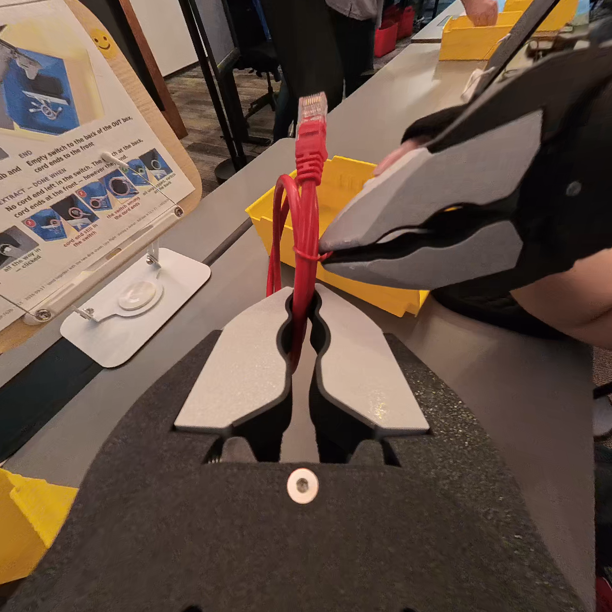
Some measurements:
- From the camera's point of view, which is nearer: the surface at (172, 7) or the surface at (41, 142)?
= surface at (41, 142)
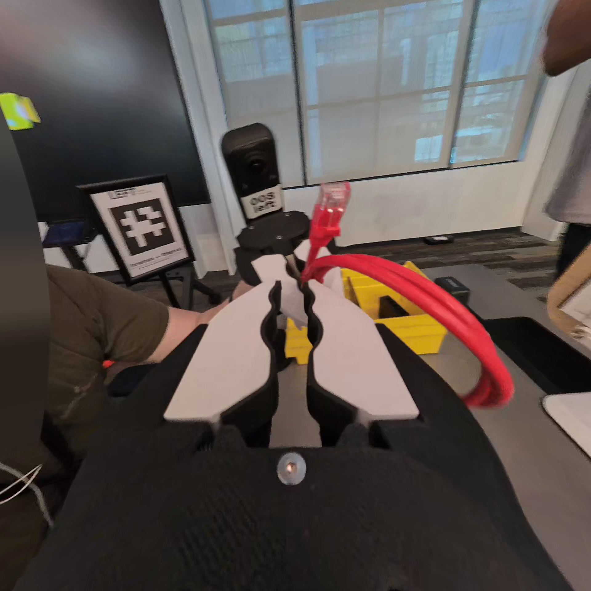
- From the camera's point of view, which is nearer: the black-and-white marker at pixel (140, 227) or the surface at (407, 171)?
= black-and-white marker at pixel (140, 227)
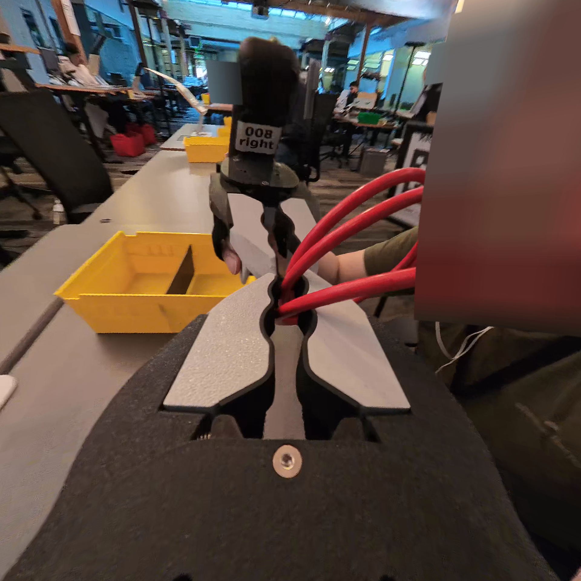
- From the camera's point of view, which is nearer: the surface at (145, 94) or the yellow bin at pixel (103, 314)?
= yellow bin at pixel (103, 314)
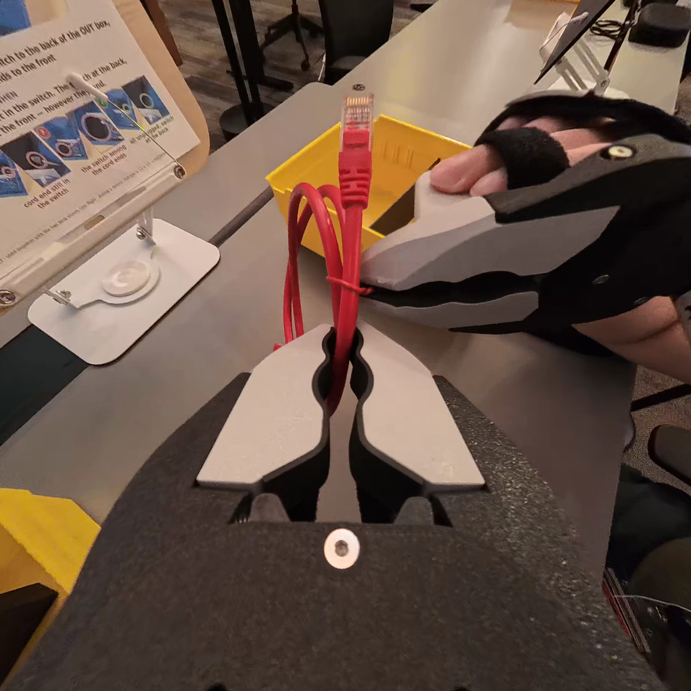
- From the camera's point of view, which is nearer: the yellow bin at pixel (317, 168) or the surface at (462, 258)?
= surface at (462, 258)
